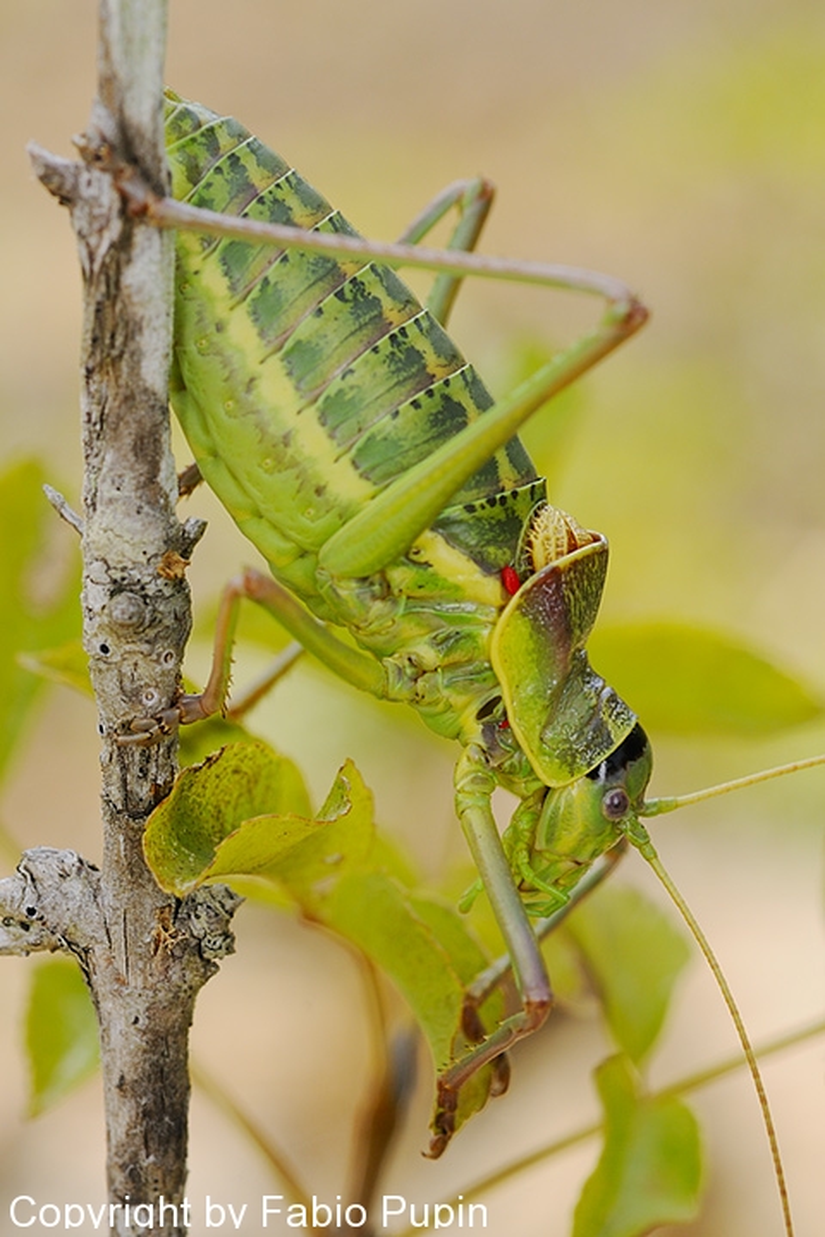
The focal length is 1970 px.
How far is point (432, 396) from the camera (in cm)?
7.6
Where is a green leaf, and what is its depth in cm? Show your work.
Position in the image: (323, 882)
Endpoints: (186, 772), (499, 1016)
Size in pixels = √((499 − 186)² + (1016 − 772)²) = 397 px
Real size ≈ 1.4 cm
Distance = focal length × real size / size in pixels = 1970 × 1.4 / 397 = 6.9 cm
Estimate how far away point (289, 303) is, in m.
0.07
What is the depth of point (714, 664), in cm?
8.4
